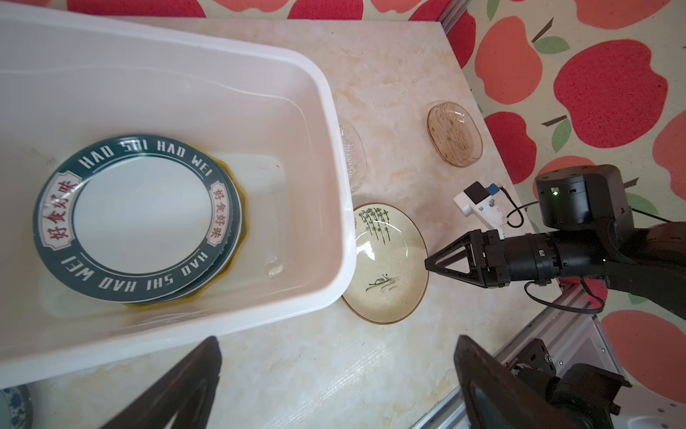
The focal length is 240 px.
Of the spot at pixel <53, 273> and the spot at pixel <599, 384>, the one nearer the lens is the spot at pixel <53, 273>.
The nearer to the camera, of the spot at pixel <301, 398> and the spot at pixel <609, 127>, is the spot at pixel <301, 398>.
The spot at pixel <418, 222> lies at a distance from the spot at pixel <599, 384> of about 0.320 meters.
The spot at pixel <421, 168> sits 0.500 meters from the camera.
The distance separating the spot at pixel <421, 168> and the spot at pixel <53, 273> is roughly 0.545 meters.
The distance separating the spot at pixel <609, 127> and the spot at pixel <573, 33> is roughly 0.188 meters.
In camera coordinates, the spot at pixel <573, 33> has a depth of 0.477 meters.
From the look of it, the spot at pixel <418, 222> is 0.465 meters from the camera.
